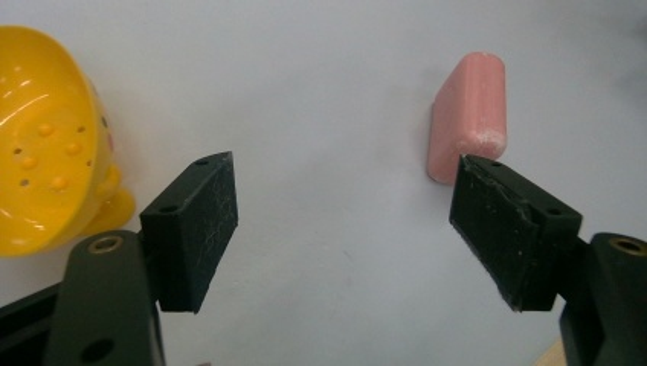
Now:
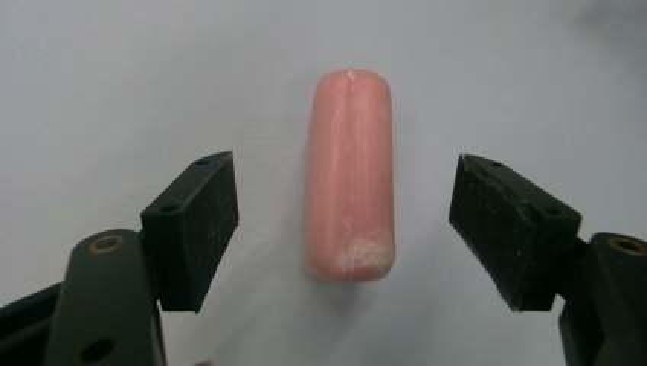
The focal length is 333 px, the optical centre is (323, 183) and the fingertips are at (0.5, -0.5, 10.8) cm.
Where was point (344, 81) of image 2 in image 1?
[479, 58]
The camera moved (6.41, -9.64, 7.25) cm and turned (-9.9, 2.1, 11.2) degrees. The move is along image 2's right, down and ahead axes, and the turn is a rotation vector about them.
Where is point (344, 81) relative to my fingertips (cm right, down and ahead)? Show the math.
Same point in image 1: (479, 58)
Lens distortion: small
Corrected for the turn = (479, 58) rotated by (9.9, -2.1, -11.2) degrees = (443, -40)
Parallax in y = -40 - 81 = -121 px
Pixels from centre = -40 - 183 = -223 px
Depth = (focal length · move down - pixels from centre · move ahead) / parallax = (333 · (-9.64) - (-223) · 7.25) / (-121) = (-3210.12 - (-1616.75)) / (-121) = -1593.37 / (-121) = 13.2 cm
Right of the camera = (x - centre x) · depth / focal length = (344 - 323) · 13.2 / 333 = 0.8 cm
Down from the camera = (y - centre y) · depth / focal length = (81 - 183) · 13.2 / 333 = -4.0 cm
Offset = (right, down, depth) - fingertips = (0.8, -4.0, 13.2) - (0.5, -0.5, 10.8) = (0.3, -3.5, 2.4) cm
Between the fingers? no
